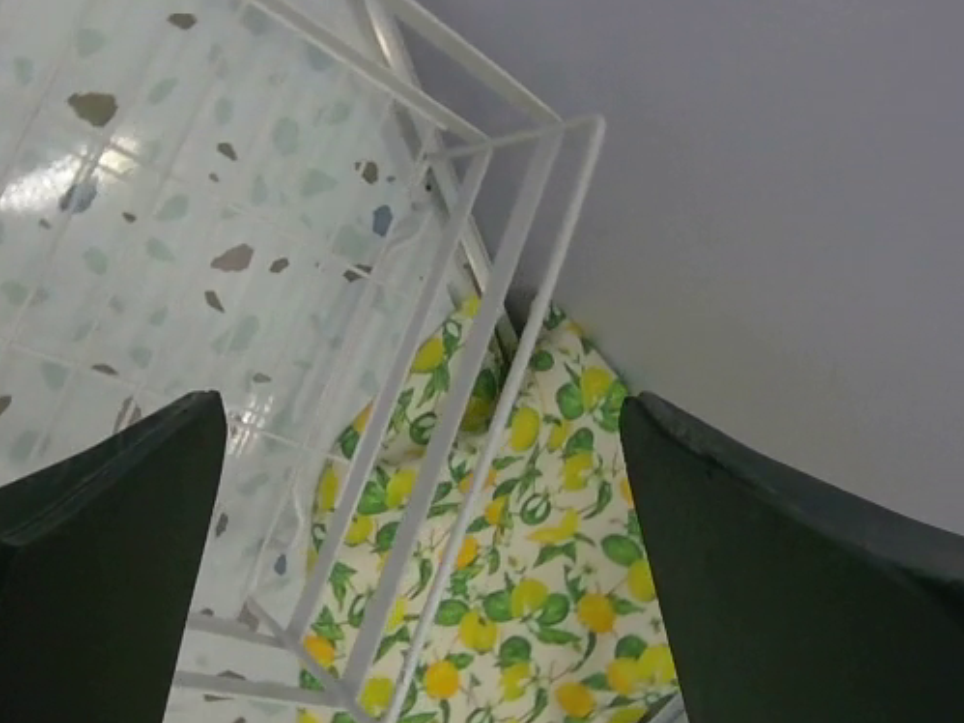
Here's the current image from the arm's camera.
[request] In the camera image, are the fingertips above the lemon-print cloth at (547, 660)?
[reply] yes
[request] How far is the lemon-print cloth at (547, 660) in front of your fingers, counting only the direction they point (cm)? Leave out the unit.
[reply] 5.1
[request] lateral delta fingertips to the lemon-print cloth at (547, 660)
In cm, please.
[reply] right: 7.4
